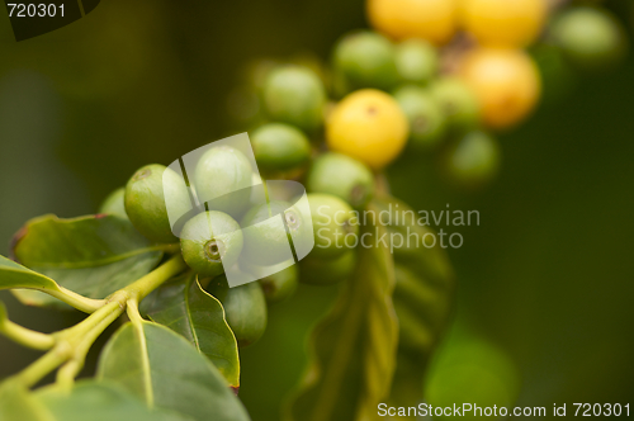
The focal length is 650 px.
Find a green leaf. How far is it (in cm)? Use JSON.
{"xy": [417, 303], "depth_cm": 13.0}
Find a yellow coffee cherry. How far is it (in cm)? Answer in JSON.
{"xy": [368, 127], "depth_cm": 11.9}
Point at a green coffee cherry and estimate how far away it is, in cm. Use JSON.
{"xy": [154, 200], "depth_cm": 9.4}
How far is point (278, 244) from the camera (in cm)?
9.6
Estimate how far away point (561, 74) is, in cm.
15.1
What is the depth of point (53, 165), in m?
0.156
